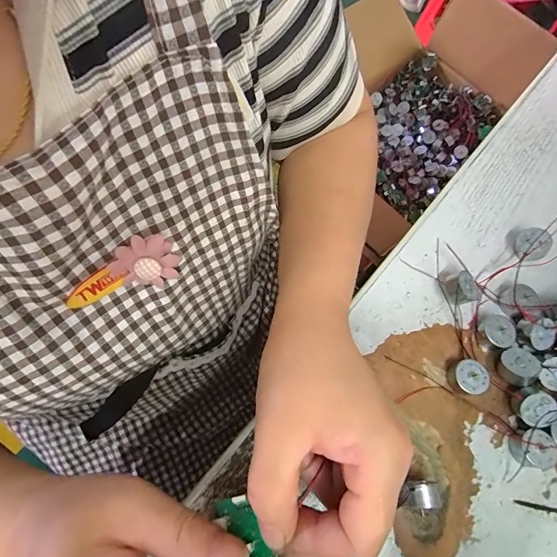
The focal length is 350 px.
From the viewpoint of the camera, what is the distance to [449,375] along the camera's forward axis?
0.253m

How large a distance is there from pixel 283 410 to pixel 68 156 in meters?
0.138

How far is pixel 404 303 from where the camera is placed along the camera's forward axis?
0.271 m

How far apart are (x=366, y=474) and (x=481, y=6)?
2.634ft

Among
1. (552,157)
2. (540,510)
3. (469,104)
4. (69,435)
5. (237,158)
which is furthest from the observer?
(469,104)

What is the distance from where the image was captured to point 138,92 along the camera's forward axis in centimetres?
15.5

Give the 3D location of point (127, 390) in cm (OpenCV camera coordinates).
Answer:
(-14.6, 10.9, 33.9)

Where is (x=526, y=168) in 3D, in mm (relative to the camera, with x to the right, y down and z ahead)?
(230, -102, 325)

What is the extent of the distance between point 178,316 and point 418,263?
191 mm

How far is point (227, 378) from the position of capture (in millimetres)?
447

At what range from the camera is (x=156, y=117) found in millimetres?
166

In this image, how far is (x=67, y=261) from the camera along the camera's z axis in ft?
0.561

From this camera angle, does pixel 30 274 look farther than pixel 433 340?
No

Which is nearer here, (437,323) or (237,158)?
(237,158)

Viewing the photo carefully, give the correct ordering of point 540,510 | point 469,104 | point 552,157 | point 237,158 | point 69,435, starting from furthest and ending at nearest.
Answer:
1. point 469,104
2. point 69,435
3. point 552,157
4. point 540,510
5. point 237,158

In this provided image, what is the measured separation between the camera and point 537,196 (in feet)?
1.028

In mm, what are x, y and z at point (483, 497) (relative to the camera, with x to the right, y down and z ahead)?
(132, 141, 226)

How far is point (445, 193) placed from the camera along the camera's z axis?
309 millimetres

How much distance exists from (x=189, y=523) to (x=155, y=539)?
0.015 meters

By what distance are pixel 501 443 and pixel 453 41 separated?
2.454 ft

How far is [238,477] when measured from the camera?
0.733ft

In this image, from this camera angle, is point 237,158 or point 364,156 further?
point 364,156

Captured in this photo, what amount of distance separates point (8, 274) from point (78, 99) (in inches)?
3.42
